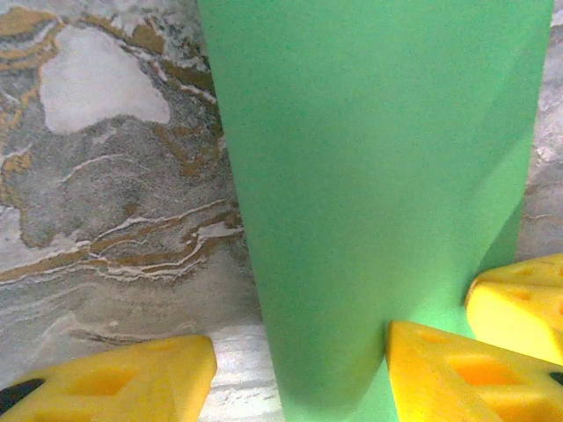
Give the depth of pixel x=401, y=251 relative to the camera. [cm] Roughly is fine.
9 cm

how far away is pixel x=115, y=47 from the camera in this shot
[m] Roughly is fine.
0.06 m

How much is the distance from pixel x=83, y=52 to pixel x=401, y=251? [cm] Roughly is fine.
8 cm

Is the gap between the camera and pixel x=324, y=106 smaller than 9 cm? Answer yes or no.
Yes

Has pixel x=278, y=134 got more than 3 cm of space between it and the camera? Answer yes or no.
Yes

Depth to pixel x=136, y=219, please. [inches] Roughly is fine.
3 in

